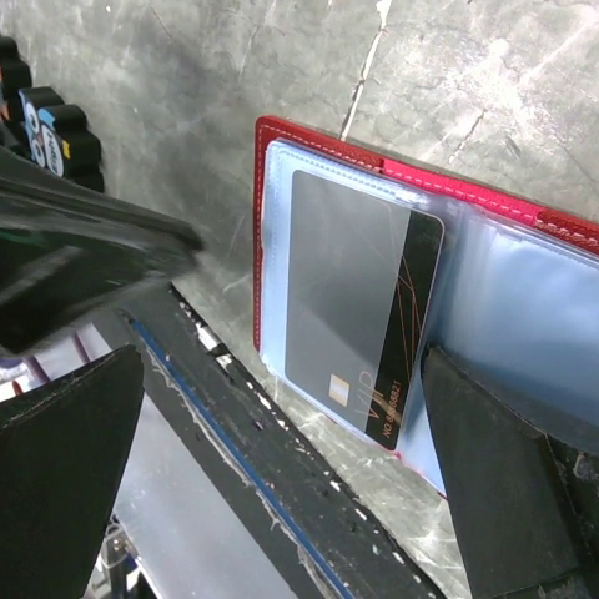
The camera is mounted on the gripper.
> tcp to the thin credit card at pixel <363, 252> along the approach axis, how far
[mm] A rough figure will do. Return JSON.
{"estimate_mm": 23}
> State the lateral offset of the card holder at pixel <563, 306> with respect to the gripper tips. [mm] A rough figure will do. Return JSON. Positive means left.
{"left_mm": -66}
> is it lined up with the thin credit card within 14mm or not
Return JSON.
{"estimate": false}
> Estimate how far from the lens the card holder at pixel <563, 306> is. [mm] A rough figure will do. Return JSON.
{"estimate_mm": 112}
